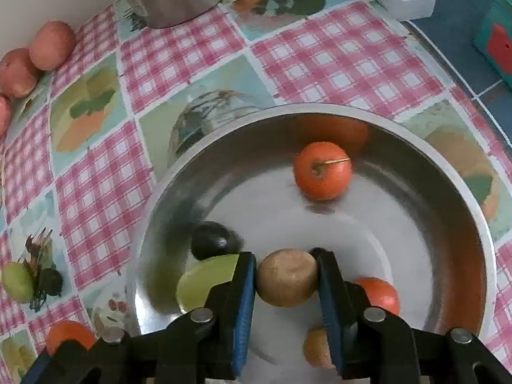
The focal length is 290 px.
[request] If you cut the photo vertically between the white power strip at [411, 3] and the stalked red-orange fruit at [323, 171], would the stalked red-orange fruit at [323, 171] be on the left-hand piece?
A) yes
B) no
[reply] A)
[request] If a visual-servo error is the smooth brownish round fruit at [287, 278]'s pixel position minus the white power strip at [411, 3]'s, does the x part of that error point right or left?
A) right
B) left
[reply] B)
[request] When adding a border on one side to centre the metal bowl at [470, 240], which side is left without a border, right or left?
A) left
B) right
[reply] A)
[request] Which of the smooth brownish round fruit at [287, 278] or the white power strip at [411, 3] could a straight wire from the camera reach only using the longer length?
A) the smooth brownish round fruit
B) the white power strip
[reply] B)
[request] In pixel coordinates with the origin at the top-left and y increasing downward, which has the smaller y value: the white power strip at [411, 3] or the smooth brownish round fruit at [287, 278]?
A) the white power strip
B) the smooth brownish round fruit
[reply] A)
